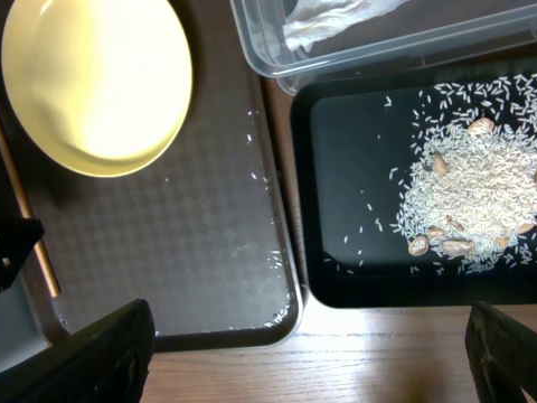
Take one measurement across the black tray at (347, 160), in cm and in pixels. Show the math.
True size ≈ 20.0 cm
Opposite edges: (476, 66), (502, 303)
Size in the image = sqrt((502 - 476)^2 + (303 - 66)^2) = 238 px
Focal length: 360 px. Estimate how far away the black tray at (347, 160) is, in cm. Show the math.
Distance = focal length * true size / size in the image = 360 * 20.0 / 238 = 30.3 cm
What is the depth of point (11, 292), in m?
0.383
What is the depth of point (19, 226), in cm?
32.8
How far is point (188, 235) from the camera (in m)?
0.359
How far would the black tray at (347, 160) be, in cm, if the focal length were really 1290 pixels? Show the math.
Distance = focal length * true size / size in the image = 1290 * 20.0 / 238 = 108.4 cm
